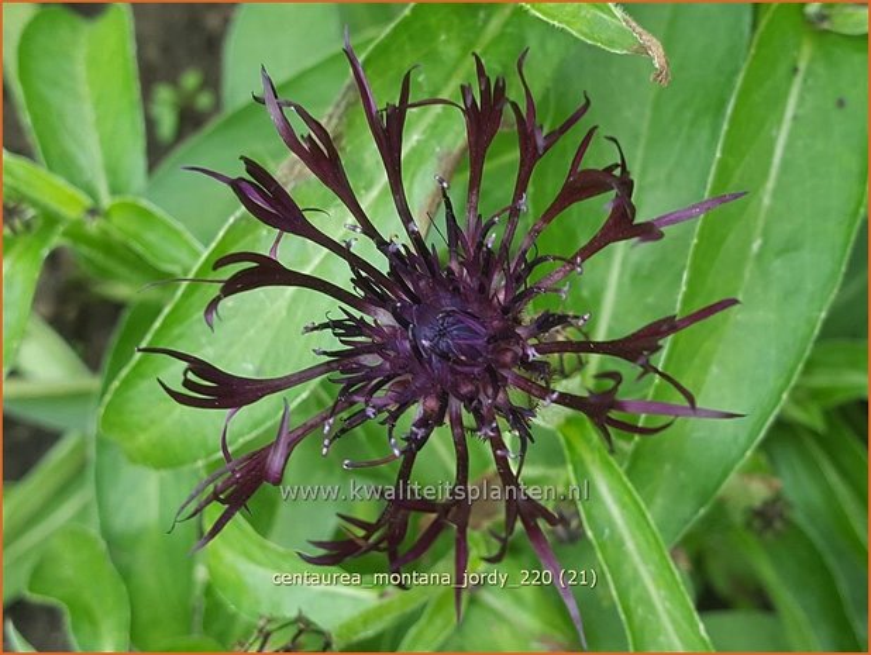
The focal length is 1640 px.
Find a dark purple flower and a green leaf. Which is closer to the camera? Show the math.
Dark purple flower: at (437, 324), depth ≈ 15.6 cm
Green leaf: at (632, 550), depth ≈ 18.4 cm
Comparison: 15.6 < 18.4
Closer to the camera: dark purple flower
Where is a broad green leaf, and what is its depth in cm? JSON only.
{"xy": [148, 521], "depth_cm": 23.7}
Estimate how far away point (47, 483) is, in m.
0.276
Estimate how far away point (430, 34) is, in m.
0.191
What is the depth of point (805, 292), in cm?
19.5
